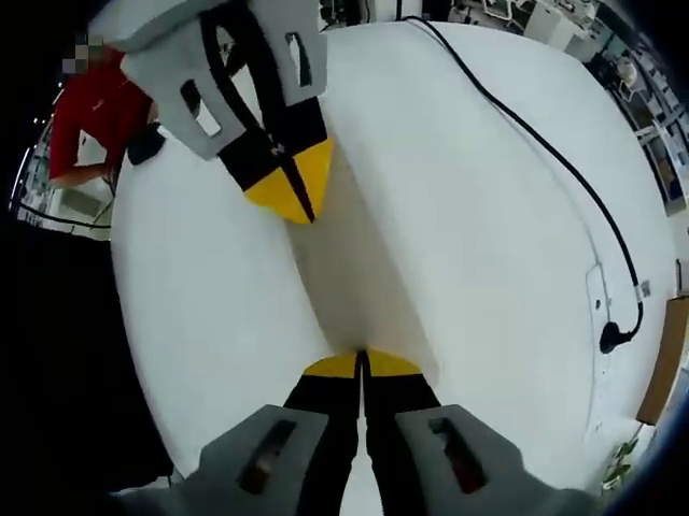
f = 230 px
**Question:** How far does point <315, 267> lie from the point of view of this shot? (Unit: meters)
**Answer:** ~0.159 m

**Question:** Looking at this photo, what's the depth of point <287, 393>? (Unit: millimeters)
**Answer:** ~143 mm

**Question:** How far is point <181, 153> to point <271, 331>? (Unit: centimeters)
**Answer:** ~23.9 cm

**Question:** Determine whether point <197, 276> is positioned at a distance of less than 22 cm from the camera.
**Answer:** Yep

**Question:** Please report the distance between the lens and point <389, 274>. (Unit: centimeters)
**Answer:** ~15.4 cm

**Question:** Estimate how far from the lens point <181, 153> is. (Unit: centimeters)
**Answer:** ~19.7 cm

